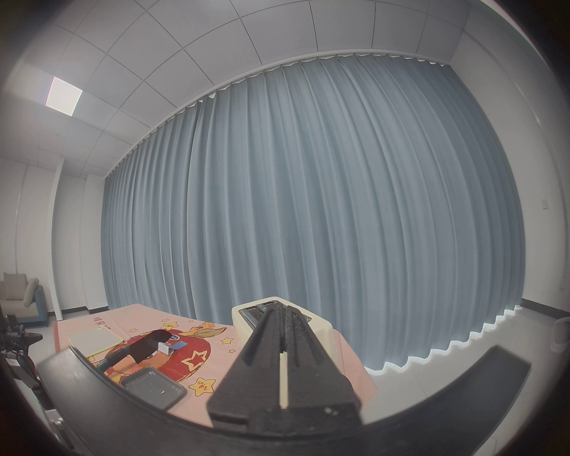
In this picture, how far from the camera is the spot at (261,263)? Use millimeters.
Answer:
Looks like 1001 mm.
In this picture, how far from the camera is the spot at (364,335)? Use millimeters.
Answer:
Looks like 841 mm.
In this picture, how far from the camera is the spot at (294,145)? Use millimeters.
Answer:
Looks like 1034 mm.
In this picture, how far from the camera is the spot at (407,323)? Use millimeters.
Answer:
Looks like 758 mm.
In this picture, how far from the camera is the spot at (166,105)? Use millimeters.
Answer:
Looks like 1298 mm.
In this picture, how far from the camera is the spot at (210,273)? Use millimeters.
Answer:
Looks like 1091 mm.
